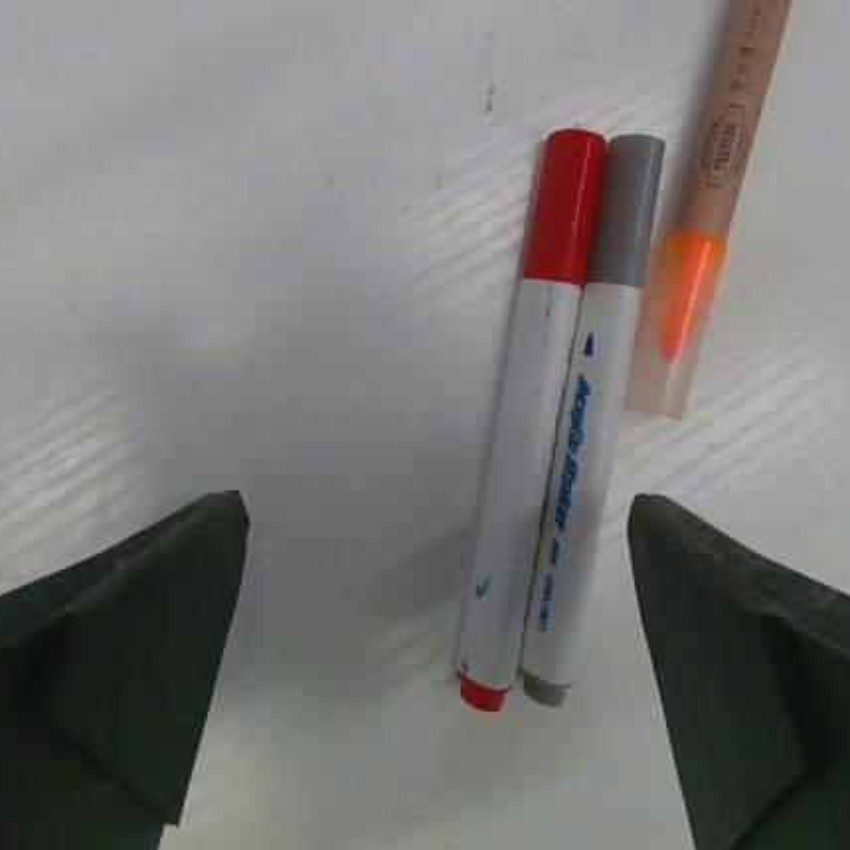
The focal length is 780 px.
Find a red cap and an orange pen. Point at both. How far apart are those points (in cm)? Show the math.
Red cap: pixel (568, 198), depth ≈ 15.4 cm
Orange pen: pixel (679, 301), depth ≈ 16.2 cm
Offset across the image ≈ 3.1 cm
Depth offset = 16.2 - 15.4 = 0.8 cm
Distance = sqrt(offset across the image^2 + depth offset^2) = sqrt(3.1^2 + 0.8^2) = 3.2 cm
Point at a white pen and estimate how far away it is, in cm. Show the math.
Pixel: (633, 155)
Opposite edges: (540, 703), (638, 134)
Span in pixels = sqrt((638 - 540)^2 + (703 - 134)^2) = 577 px
Real span ≈ 12.2 cm
Depth = focal length * real span / span in pixels = 780 * 12.2 / 577 = 16.5 cm
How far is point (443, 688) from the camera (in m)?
0.173
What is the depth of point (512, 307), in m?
0.163
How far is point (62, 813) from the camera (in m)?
0.085
